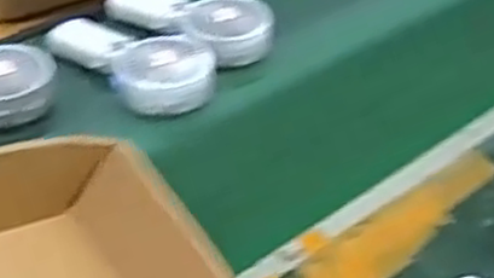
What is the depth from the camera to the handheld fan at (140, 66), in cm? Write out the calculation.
Edge pixels: (44, 44), (216, 73)
Actual span across the view ≈ 17.6 cm
Span in the image = sqrt((216 - 44)^2 + (73 - 44)^2) = 174 px
Focal length ≈ 870 px
Depth = focal length * actual span / span in the image = 870 * 17.6 / 174 = 88.0 cm
